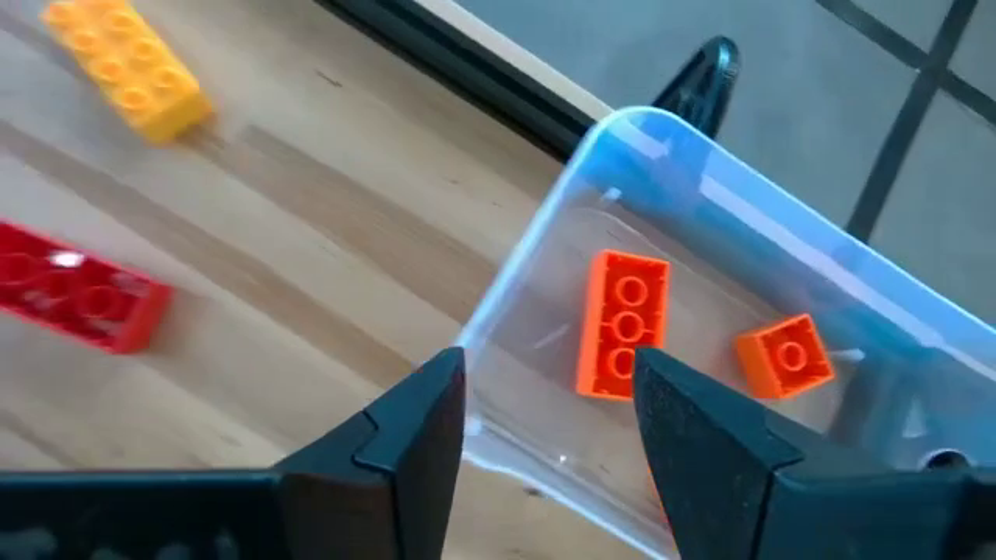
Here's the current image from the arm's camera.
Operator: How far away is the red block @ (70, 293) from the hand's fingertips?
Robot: ~20.1 cm
